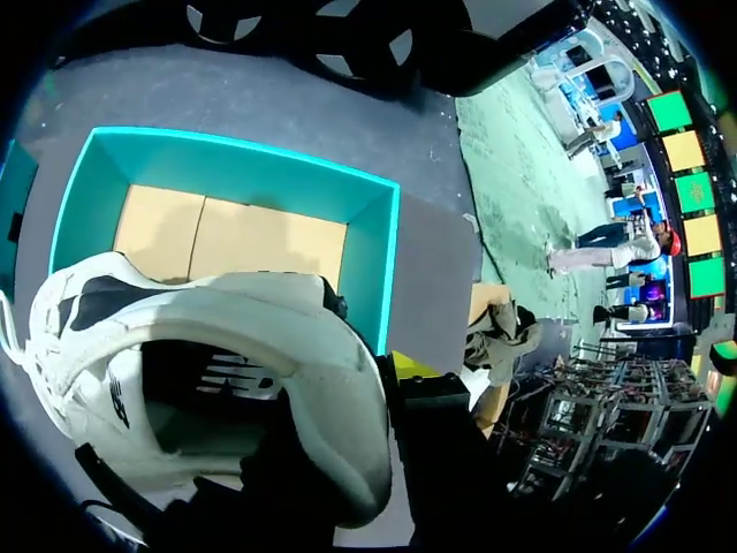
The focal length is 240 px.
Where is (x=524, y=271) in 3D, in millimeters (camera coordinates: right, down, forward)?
(1298, 49, 1823)

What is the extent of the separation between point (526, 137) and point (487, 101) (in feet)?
2.477

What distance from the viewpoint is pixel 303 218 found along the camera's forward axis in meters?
0.326

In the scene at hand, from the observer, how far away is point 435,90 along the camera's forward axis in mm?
1212

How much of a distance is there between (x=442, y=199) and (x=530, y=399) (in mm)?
2148

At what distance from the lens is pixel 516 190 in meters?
1.920

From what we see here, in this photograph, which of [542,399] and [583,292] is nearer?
[542,399]

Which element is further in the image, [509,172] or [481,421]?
[509,172]

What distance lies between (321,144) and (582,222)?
167.63 inches

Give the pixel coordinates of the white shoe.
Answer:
(230,333)

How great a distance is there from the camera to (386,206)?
243mm

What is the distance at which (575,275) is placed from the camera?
2522 millimetres

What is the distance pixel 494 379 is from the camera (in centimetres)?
100.0

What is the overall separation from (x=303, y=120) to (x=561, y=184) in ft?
11.512

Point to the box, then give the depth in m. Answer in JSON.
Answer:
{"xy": [380, 265], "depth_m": 0.236}

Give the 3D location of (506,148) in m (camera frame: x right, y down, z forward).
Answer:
(1.310, -1.165, 1.965)

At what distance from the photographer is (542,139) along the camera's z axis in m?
2.602

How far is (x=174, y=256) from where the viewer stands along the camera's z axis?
0.241 m
